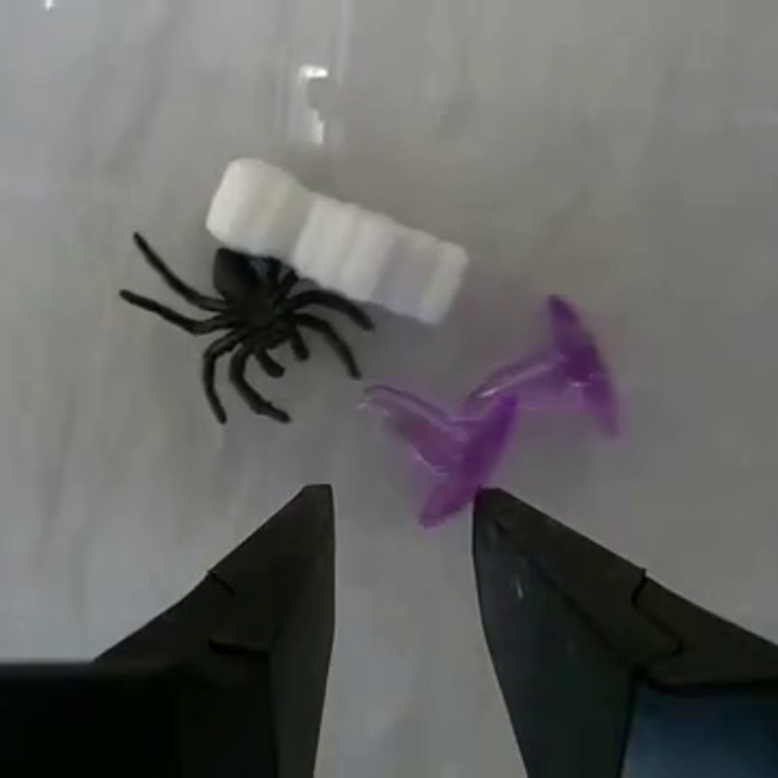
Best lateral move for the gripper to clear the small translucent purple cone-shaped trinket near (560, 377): left.
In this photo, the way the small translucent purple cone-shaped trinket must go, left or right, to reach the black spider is left.
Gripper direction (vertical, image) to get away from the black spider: down.
